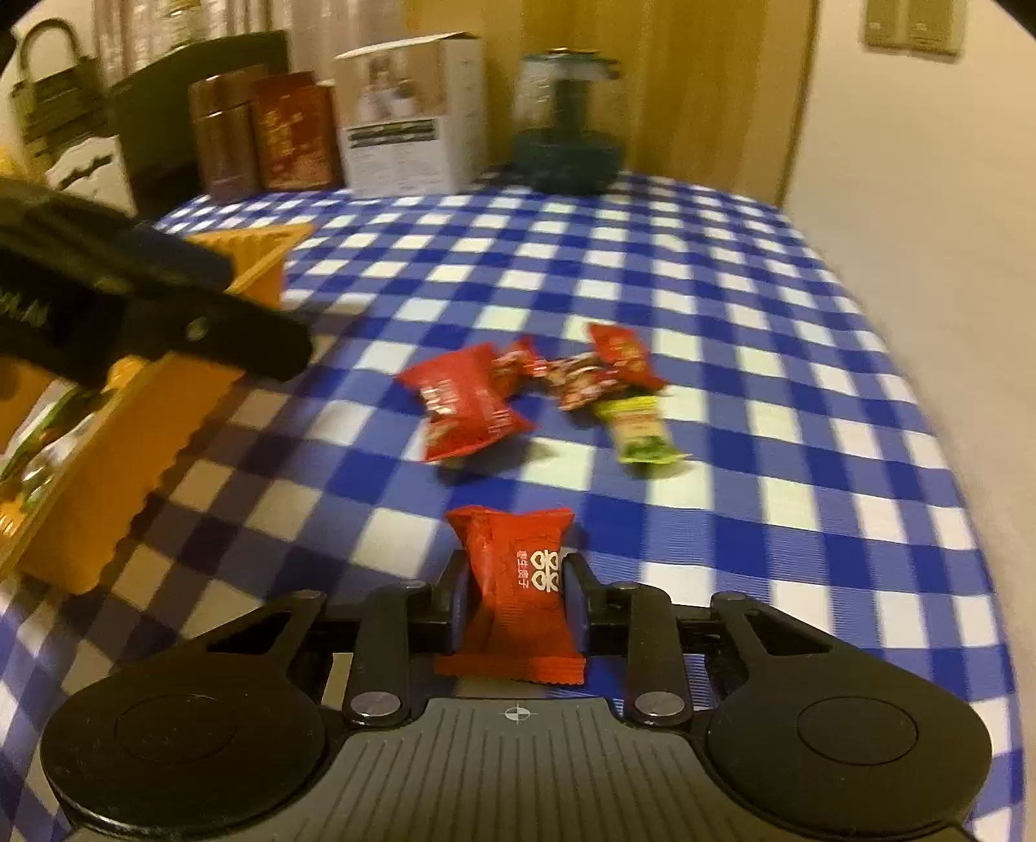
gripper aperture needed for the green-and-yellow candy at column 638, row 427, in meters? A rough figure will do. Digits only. 0.03
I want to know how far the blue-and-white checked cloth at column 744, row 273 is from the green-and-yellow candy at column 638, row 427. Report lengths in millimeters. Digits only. 244
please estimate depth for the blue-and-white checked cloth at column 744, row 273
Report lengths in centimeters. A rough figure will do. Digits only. 36
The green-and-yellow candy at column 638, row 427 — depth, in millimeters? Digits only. 214
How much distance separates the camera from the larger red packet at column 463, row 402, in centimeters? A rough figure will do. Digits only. 20
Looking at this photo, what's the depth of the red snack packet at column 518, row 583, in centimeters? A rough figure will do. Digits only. 13
